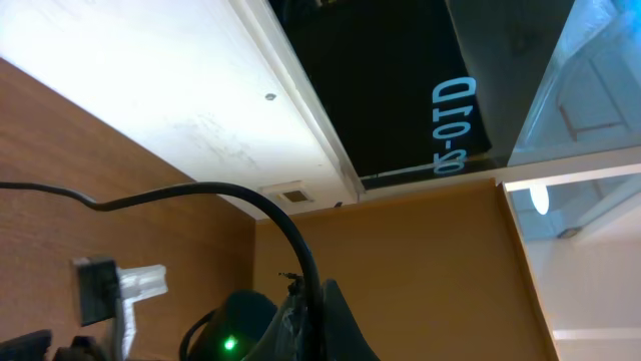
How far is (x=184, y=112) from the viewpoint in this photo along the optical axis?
609mm

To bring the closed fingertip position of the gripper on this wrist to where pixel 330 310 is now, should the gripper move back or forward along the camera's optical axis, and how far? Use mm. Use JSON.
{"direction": "back", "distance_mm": 23}

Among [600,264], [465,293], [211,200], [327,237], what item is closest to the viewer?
[465,293]

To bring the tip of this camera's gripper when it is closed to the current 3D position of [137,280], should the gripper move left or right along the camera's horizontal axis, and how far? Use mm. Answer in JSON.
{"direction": "left", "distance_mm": 128}

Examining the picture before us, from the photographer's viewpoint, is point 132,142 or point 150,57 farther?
point 132,142

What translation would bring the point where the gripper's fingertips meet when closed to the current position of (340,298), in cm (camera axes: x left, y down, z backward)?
(-0.6, -0.5, 1.6)

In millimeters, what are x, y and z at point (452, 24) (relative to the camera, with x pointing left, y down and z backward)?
(-209, -249, -515)

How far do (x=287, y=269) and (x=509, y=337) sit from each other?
62.4cm

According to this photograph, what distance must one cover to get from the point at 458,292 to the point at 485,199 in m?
0.271

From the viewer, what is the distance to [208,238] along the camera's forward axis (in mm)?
872

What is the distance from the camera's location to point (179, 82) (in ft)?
1.766

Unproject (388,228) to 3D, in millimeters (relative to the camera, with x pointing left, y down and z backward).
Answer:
(-201, 142, -979)

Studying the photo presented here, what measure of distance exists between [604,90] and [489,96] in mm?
239

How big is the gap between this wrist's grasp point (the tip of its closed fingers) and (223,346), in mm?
165

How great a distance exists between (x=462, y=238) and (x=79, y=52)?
36.41 inches

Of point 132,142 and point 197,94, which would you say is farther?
point 132,142

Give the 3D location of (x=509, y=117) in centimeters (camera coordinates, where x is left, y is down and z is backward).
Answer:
(-43.0, -14.4, -73.8)

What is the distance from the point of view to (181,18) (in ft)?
1.416

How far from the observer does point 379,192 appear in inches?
40.89

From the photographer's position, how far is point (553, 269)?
1.673 m

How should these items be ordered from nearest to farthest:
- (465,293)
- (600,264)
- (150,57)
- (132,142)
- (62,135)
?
(150,57)
(62,135)
(132,142)
(465,293)
(600,264)

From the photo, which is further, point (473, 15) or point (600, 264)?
point (600, 264)

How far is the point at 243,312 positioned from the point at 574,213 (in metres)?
1.811

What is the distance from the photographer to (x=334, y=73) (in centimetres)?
59.9

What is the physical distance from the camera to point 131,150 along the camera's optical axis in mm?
672

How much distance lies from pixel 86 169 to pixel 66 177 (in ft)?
0.126

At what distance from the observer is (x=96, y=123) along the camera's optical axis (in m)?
0.603
